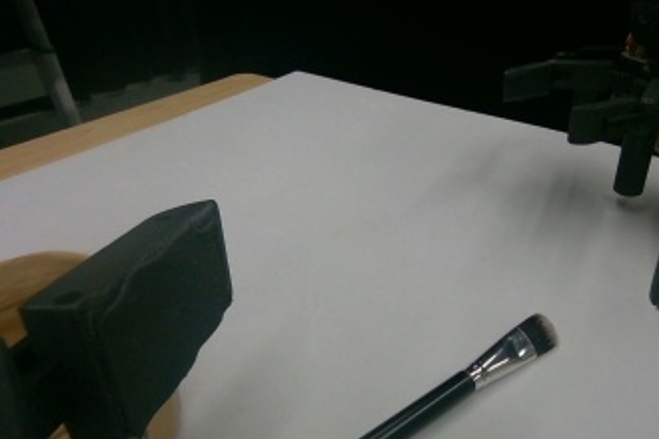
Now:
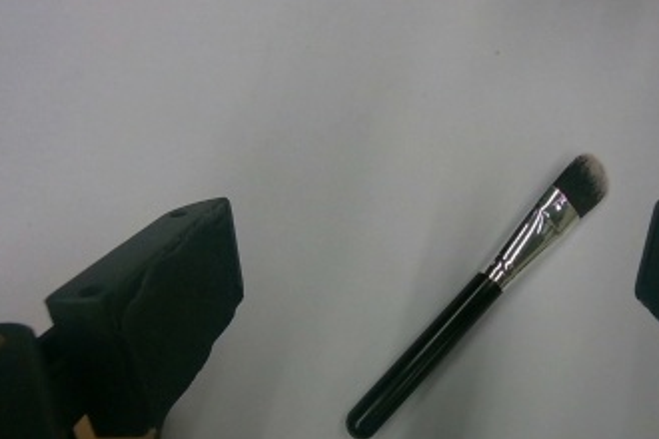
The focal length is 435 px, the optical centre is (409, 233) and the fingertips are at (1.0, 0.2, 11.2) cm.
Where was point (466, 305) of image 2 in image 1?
[448, 389]
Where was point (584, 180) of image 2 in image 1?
[540, 329]
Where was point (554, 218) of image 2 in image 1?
[519, 348]
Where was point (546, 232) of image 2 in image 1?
[513, 356]
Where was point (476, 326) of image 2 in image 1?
[454, 411]
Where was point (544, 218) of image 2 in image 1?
[511, 345]
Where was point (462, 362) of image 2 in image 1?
[443, 435]
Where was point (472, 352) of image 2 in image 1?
[452, 430]
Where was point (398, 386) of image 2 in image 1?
[387, 436]
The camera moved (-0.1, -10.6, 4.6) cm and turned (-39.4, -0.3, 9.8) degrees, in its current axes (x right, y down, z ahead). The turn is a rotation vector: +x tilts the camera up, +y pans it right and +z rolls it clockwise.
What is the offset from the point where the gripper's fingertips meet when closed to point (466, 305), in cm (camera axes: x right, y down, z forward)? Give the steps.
Same point in image 1: (448, 389)
Lens distortion: small
Without the rotation = (448, 389) rotated by (39.4, 0.3, -9.8) degrees = (450, 70)
Parallax in y = 70 - 305 = -235 px
Pixels from centre = 70 - 233 = -163 px
Depth = (focal length * move down - pixels from centre * move ahead) / parallax = (435 * (-10.6) - (-163) * 4.6) / (-235) = (-4611 - (-749.8)) / (-235) = -3861.2 / (-235) = 16.4 cm
Right of the camera = (x - centre x) * depth / focal length = (466 - 409) * 16.4 / 435 = 2.1 cm
Down from the camera = (y - centre y) * depth / focal length = (305 - 233) * 16.4 / 435 = 2.7 cm
From the fingertips = (right, down, depth) - fingertips = (2.1, 2.7, 16.4) - (1.0, 0.2, 11.2) = (1.1, 2.5, 5.2) cm
Would closing now pinch that exact spot? no
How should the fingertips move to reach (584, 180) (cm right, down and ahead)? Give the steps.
Same point in image 1: (540, 329)
Lens distortion: small
Without the rotation = (540, 329) rotated by (39.4, 0.3, -9.8) degrees = (545, -16)
Parallax in y = -16 - 180 = -196 px
Pixels from centre = -16 - 233 = -249 px
Depth = (focal length * move down - pixels from centre * move ahead) / parallax = (435 * (-10.6) - (-249) * 4.6) / (-196) = (-4611 - (-1145.4)) / (-196) = -3465.6 / (-196) = 17.7 cm
Right of the camera = (x - centre x) * depth / focal length = (584 - 409) * 17.7 / 435 = 7.1 cm
Down from the camera = (y - centre y) * depth / focal length = (180 - 233) * 17.7 / 435 = -2.2 cm
From the fingertips = (right, down, depth) - fingertips = (7.1, -2.2, 17.7) - (1.0, 0.2, 11.2) = (6.1, -2.4, 6.5) cm
Would closing now pinch that exact spot? no
